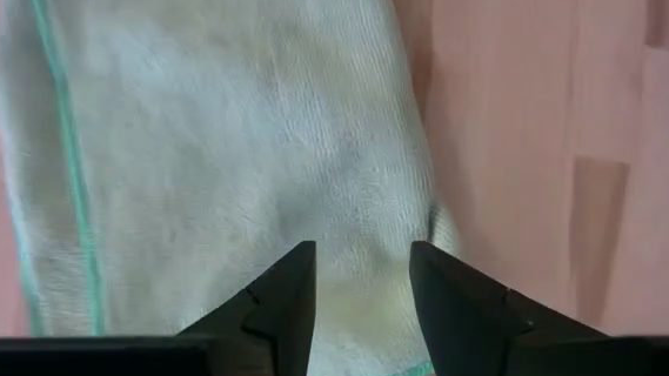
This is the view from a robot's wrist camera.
**What's the range from the camera to the point at column 200, row 237? Reply in plain English.**
That's 18.9 cm.

**Depth of the point at column 635, row 240 from the viewer? Reply in plain English.**
About 20.2 cm.

**Not the pixel distance, the real one: how far is the point at column 401, row 40 from the point at column 258, row 212? Reply in plain English.**
Estimated: 12.0 cm.

**Not the pixel distance, the real one: how far is the point at column 200, row 237 from the point at column 171, row 315? Reply in plain English.**
approx 4.0 cm

**For this image, determine the depth of the point at column 363, row 138. Reply in plain English.**
Its depth is about 20.0 cm.

